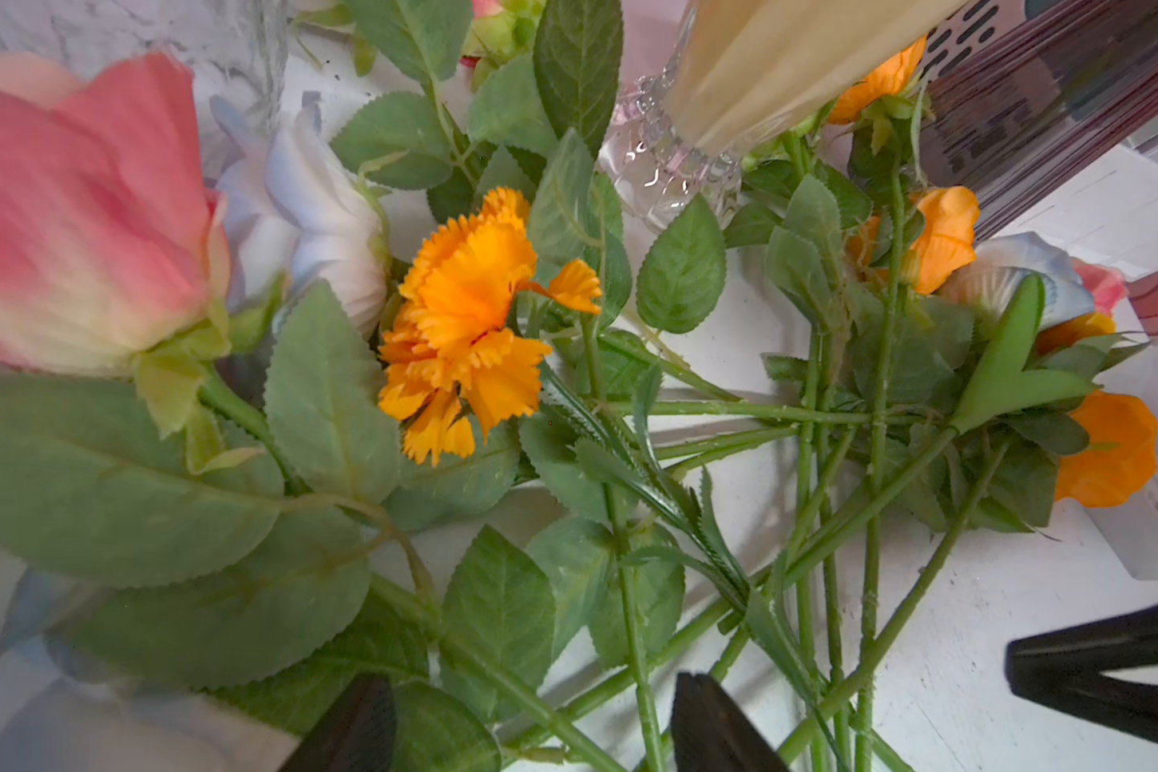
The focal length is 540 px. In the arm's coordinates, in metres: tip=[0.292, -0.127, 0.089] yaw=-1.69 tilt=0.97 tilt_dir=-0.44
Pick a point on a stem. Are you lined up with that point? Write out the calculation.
Stem: at (385, 591)
Going straight down, the gripper lands at: (466, 695)
Offset right in the picture ≈ -0.018 m
Offset up in the picture ≈ 0.022 m
Picture right, in the arm's axes = (cos(yaw), sin(yaw)) = (cos(-1.69), sin(-1.69)) = (-0.119, -0.993)
Picture up, in the arm's axes = (-sin(yaw), cos(yaw)) = (0.993, -0.119)
Move = offset right * picture right + offset up * picture up = -0.018 * (-0.119, -0.993) + 0.022 * (0.993, -0.119) = (0.024, 0.015) m
Goal = tip + move = (0.292, -0.127) + (0.024, 0.015) = (0.316, -0.112) m
Length of the move = sqrt(0.024^2 + 0.015^2) = 0.028 m
Lined up (within 0.02 m)? 0.028 >= 0.02, so no
